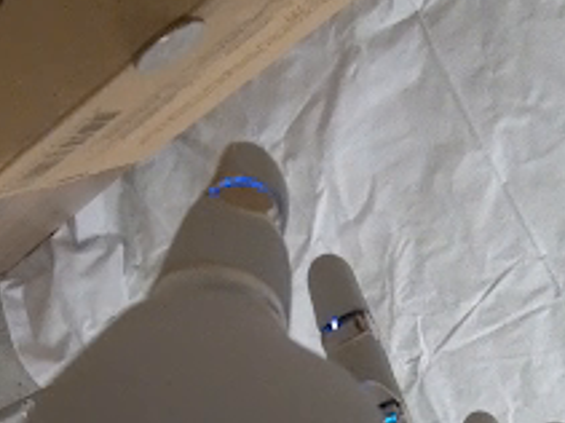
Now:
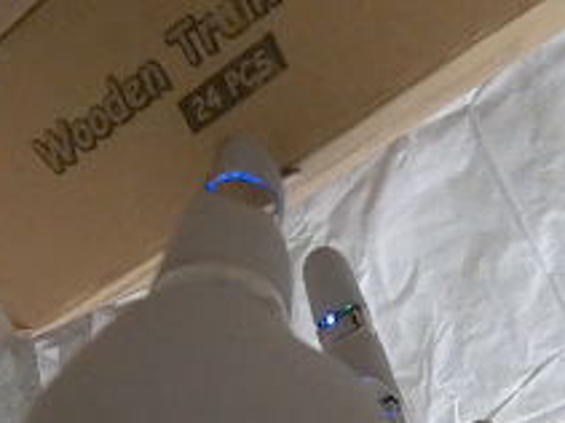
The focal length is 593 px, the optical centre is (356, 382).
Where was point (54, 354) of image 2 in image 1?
[19, 296]
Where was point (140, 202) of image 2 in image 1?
[51, 59]
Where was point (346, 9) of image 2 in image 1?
out of view
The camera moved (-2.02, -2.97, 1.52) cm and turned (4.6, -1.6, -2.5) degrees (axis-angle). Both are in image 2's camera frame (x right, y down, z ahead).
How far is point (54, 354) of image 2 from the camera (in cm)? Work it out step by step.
In image 1: (19, 296)
Lens distortion: small, but non-square pixels can throw off triangulation
Estimated depth ≈ 85.6 cm
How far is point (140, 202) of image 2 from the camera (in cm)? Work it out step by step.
In image 1: (51, 59)
Lens distortion: small, but non-square pixels can throw off triangulation
Estimated depth ≈ 16.9 cm
